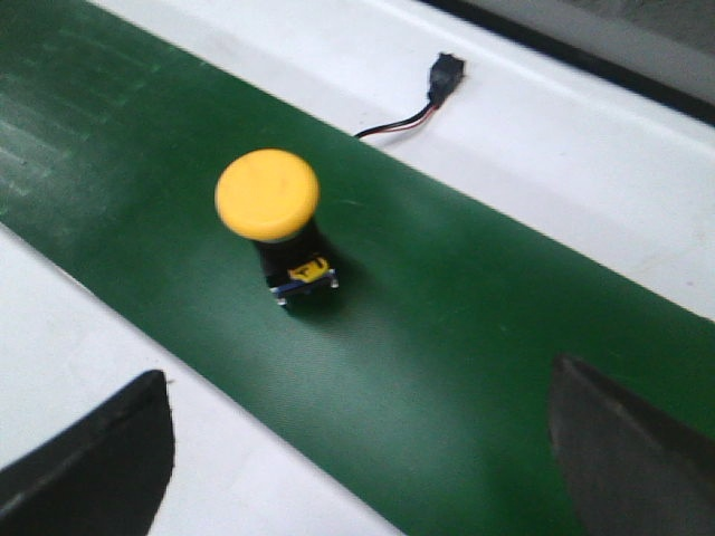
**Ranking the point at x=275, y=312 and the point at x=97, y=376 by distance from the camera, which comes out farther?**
point at x=97, y=376

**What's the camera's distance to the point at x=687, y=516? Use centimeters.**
7.1

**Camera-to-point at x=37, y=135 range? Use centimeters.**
31.2

